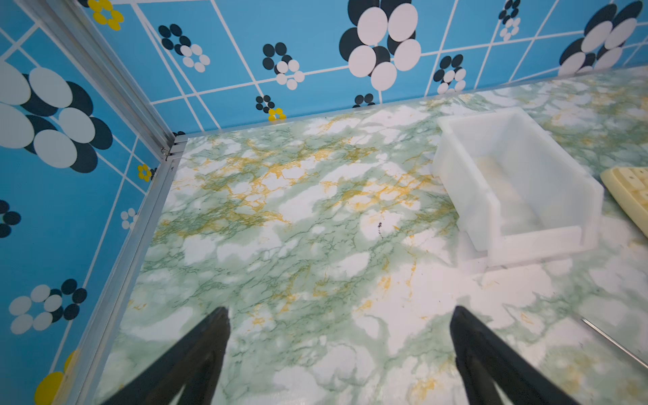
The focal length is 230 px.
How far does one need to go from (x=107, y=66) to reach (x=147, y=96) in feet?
0.22

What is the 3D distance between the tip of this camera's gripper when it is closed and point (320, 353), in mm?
173

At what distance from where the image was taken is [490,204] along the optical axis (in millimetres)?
233

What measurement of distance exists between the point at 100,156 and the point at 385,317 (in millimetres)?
461

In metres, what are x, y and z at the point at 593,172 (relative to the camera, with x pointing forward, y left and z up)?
(0.340, -0.386, 0.021)

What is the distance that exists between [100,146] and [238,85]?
0.23 meters

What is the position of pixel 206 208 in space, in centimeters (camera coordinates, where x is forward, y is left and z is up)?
(34.3, 19.8, -2.8)

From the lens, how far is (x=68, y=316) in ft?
0.91

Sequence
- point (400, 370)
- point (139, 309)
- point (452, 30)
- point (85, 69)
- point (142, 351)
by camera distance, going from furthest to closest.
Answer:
point (452, 30) → point (85, 69) → point (139, 309) → point (142, 351) → point (400, 370)

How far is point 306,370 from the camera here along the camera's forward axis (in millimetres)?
223

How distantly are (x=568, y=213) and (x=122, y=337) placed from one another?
51.9 cm

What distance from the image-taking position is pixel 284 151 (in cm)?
40.7

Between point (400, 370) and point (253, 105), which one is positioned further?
point (253, 105)

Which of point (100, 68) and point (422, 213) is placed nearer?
point (422, 213)

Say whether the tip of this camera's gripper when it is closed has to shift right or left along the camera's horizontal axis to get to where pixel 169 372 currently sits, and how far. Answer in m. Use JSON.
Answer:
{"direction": "left", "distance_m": 0.048}

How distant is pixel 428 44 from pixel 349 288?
0.44 metres

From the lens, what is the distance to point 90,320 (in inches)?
11.52

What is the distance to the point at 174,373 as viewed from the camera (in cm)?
6.7

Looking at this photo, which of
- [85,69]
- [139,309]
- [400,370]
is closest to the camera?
[400,370]

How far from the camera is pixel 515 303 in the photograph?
24.6cm

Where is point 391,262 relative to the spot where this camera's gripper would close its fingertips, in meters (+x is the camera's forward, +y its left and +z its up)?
(0.187, -0.069, -0.034)

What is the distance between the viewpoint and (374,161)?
0.38 meters

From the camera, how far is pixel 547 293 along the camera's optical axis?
24.9 centimetres

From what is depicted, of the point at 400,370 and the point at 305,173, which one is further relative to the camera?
the point at 305,173

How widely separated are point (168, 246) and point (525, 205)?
1.617 feet

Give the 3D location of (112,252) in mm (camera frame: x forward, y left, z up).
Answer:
(343, 341, -90)

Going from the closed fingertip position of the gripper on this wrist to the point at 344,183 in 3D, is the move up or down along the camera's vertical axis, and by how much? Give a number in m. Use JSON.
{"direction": "up", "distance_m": 0.059}
